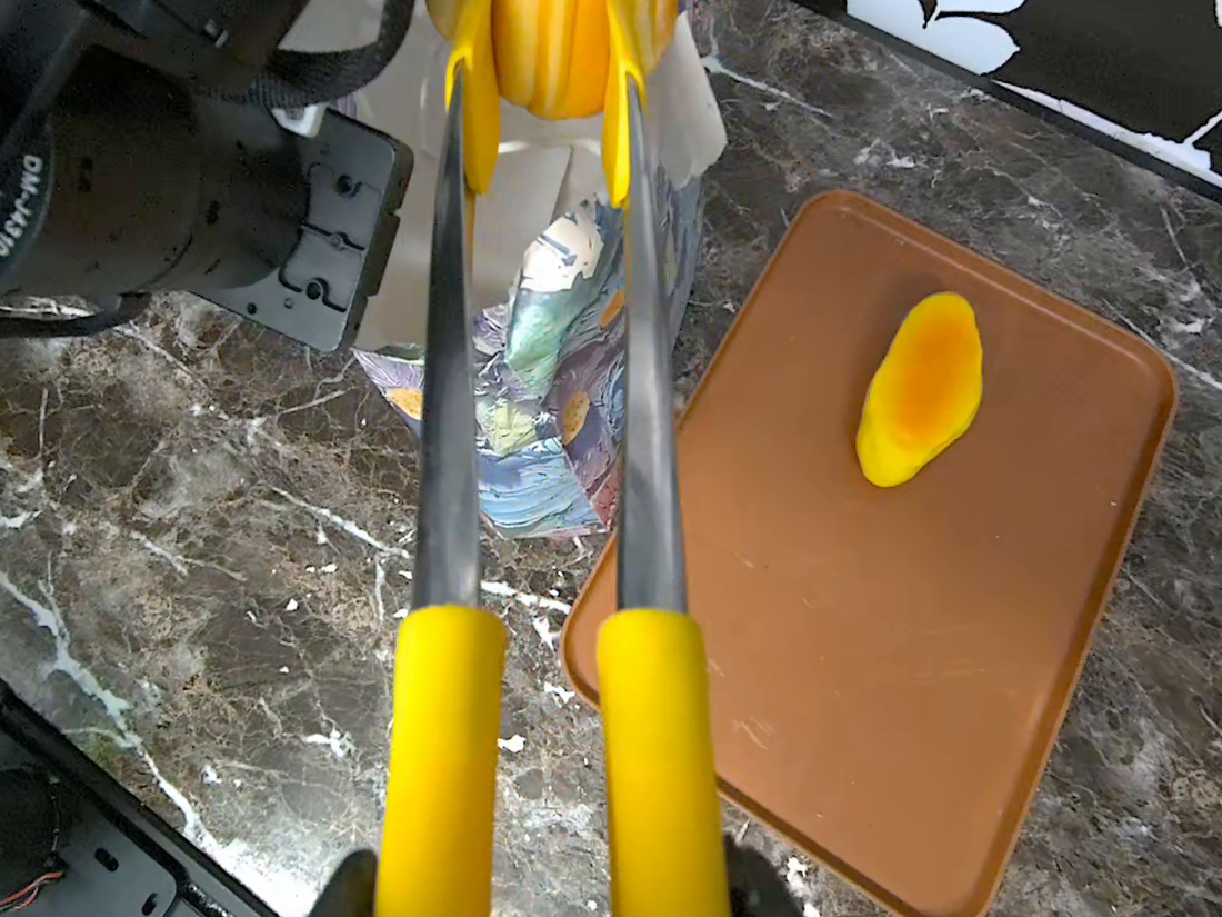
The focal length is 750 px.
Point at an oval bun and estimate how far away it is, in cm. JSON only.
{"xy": [922, 390], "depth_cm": 45.4}
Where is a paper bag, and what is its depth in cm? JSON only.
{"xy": [548, 422], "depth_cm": 32.3}
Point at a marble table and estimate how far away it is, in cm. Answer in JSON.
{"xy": [201, 502], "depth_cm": 48.8}
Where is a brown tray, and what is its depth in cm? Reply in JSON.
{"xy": [871, 689], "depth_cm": 44.3}
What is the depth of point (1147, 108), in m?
0.553
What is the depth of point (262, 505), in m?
0.487
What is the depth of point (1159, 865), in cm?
41.7
